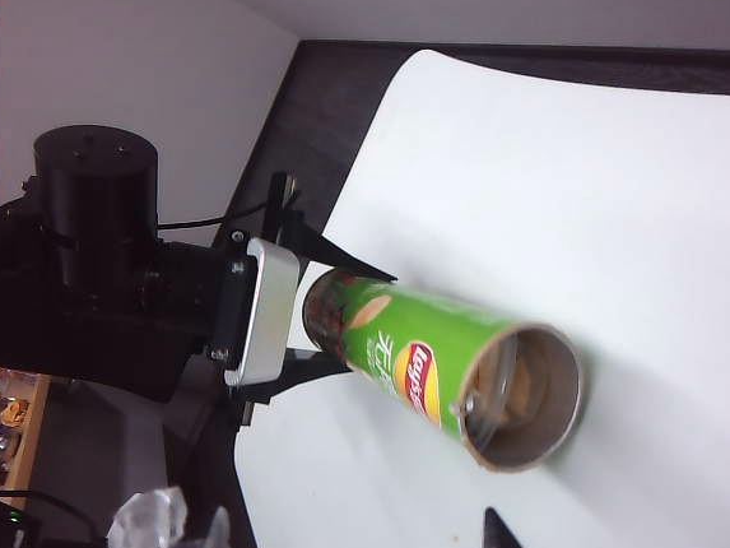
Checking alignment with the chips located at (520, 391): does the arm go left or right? Right
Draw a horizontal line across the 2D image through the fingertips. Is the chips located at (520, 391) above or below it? Above
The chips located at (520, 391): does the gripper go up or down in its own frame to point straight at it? Down
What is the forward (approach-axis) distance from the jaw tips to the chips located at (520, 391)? Approximately 15.4 cm
